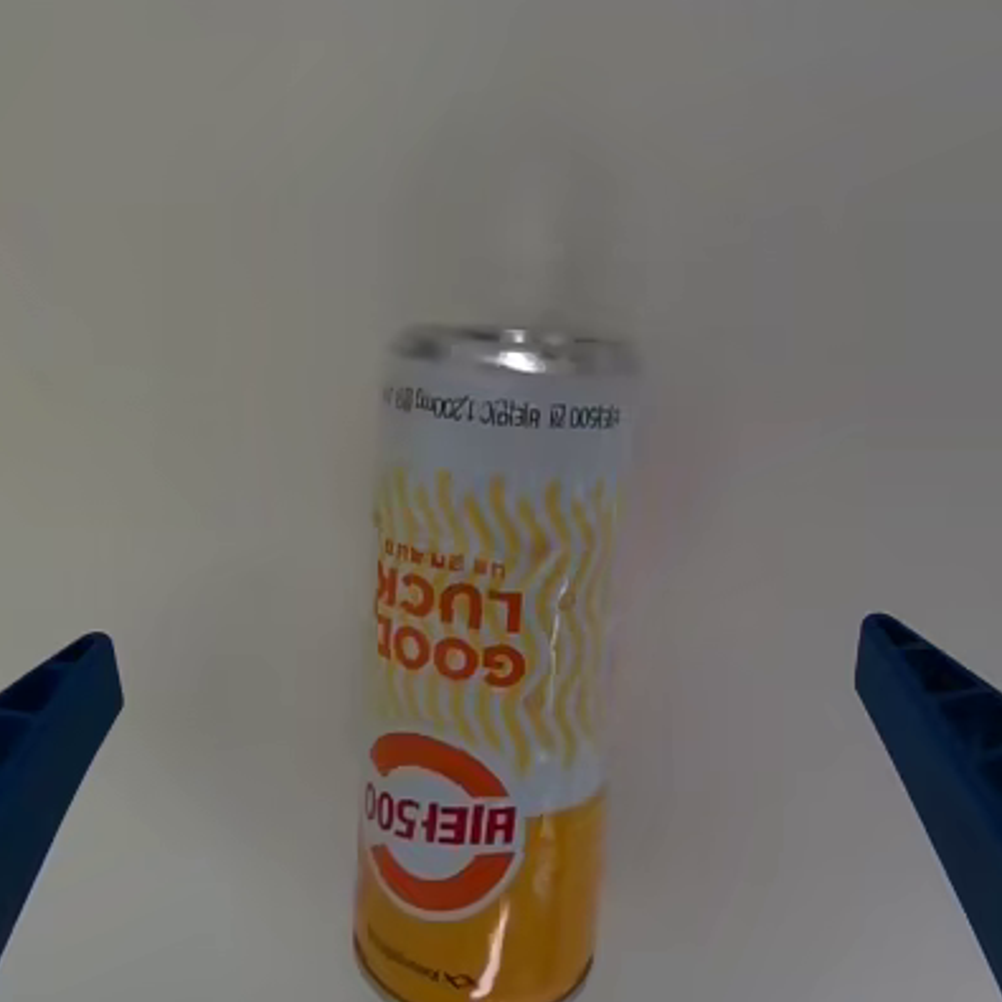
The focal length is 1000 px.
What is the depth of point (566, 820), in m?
0.192
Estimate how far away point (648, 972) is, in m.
0.228
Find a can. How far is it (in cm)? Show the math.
Location: (498, 485)
Opposite edges: (366, 667), (604, 683)
Size in pixels = √((604 - 366)² + (683 - 667)²) = 239 px
Real size ≈ 4.7 cm
Distance from the camera = focal length · real size / size in pixels = 1000 · 4.7 / 239 = 19.7 cm
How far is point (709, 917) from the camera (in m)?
0.222
